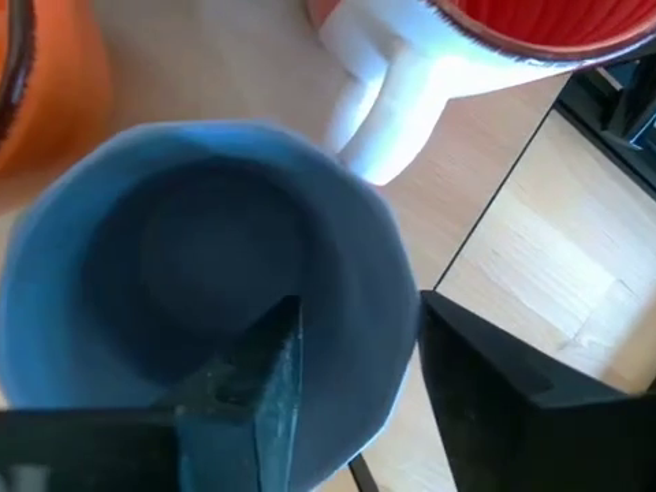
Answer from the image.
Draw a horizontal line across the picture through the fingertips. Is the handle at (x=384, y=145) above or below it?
Above

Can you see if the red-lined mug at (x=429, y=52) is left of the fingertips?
No

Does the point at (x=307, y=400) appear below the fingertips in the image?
Yes

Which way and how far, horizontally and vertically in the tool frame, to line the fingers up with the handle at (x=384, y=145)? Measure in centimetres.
0.6 right, 4.1 up

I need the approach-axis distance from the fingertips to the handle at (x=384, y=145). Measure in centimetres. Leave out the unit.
1.0

